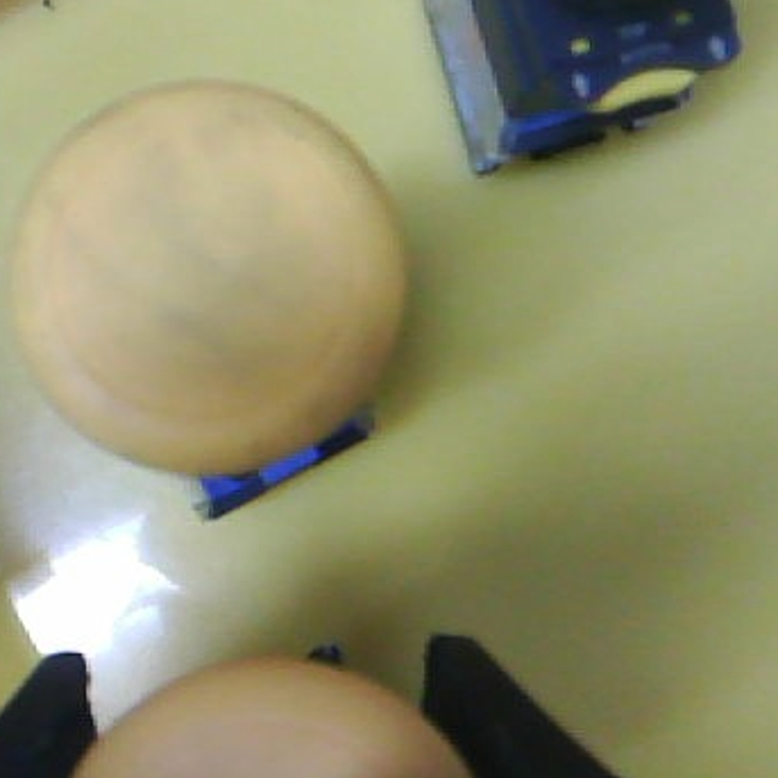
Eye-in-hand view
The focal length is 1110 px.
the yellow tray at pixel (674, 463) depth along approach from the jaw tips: 6.8 cm
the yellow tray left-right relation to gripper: Right
